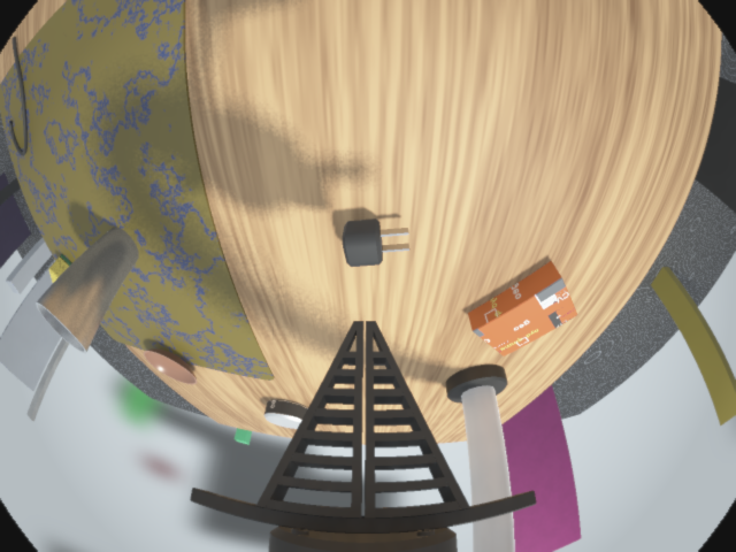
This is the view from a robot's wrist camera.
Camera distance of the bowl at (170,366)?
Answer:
~377mm
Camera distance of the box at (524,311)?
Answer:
~206mm
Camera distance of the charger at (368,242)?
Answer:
~161mm
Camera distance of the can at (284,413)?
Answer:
~405mm
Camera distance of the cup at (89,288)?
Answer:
~135mm
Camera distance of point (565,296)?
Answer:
~193mm
